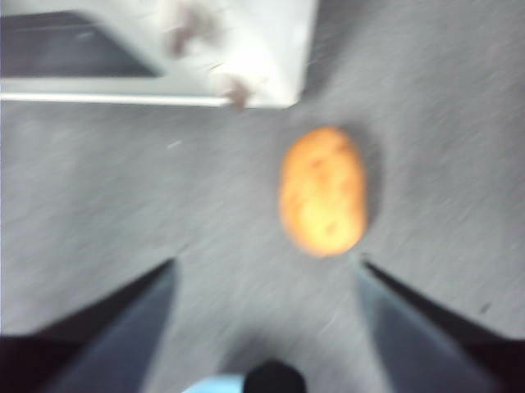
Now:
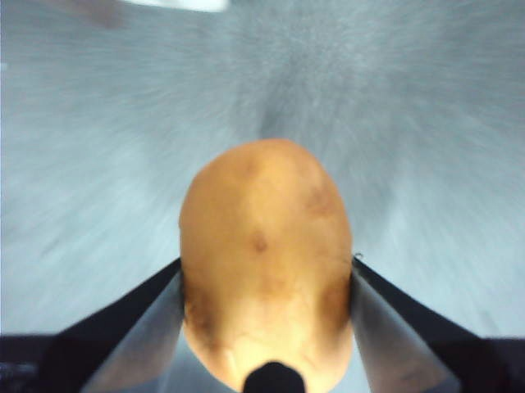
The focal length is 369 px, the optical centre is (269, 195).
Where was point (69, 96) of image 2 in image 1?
[208, 158]
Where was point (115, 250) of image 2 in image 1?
[222, 248]
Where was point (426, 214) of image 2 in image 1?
[422, 221]
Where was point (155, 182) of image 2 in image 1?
[249, 205]
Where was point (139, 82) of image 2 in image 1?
[246, 149]
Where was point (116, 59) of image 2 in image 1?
[235, 138]
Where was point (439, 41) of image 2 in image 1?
[417, 117]
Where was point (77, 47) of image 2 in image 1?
[216, 134]
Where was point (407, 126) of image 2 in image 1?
[403, 165]
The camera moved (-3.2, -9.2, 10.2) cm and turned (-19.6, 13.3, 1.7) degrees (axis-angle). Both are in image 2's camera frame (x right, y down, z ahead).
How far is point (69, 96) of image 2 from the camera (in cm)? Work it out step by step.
In image 1: (208, 158)
Lens distortion: small
Corrected for the turn = (208, 158) rotated by (19.6, -13.3, -1.7) degrees = (99, 15)
Shift in y = 15 − 96 = -81 px
Pixels from centre = 15 − 195 = -180 px
Depth = (focal length × move down − pixels from centre × move ahead) ÷ shift = (369 × (-9.2) − (-180) × 10.2) ÷ (-81) = (-3394.8 − (-1836)) ÷ (-81) = -1558.8 ÷ (-81) = 19.2 cm
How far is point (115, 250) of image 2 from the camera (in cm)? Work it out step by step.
In image 1: (222, 248)
Lens distortion: small
Corrected for the turn = (222, 248) rotated by (19.6, -13.3, -1.7) degrees = (129, 122)
Shift in y = 122 − 250 = -128 px
Pixels from centre = 122 − 195 = -73 px
Depth = (focal length × move down − pixels from centre × move ahead) ÷ shift = (369 × (-9.2) − (-73) × 10.2) ÷ (-128) = (-3394.8 − (-744.6)) ÷ (-128) = -2650.2 ÷ (-128) = 20.7 cm
